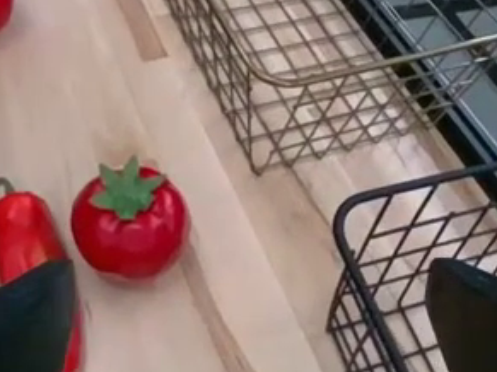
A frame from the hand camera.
Operator: Should the camera swing right or left to bring the pepper at (19,215) toward the centre of the view?
Options: left | right
Robot: left
Operator: Which way, left or right, should the robot turn its wrist to bring the pepper at (19,215) to the middle of the picture?
Options: right | left
Robot: left
Operator: Hit the tomato at (130,214) from its left side, as seen in the image: would it move toward the picture's middle?
Options: no | yes
Robot: yes
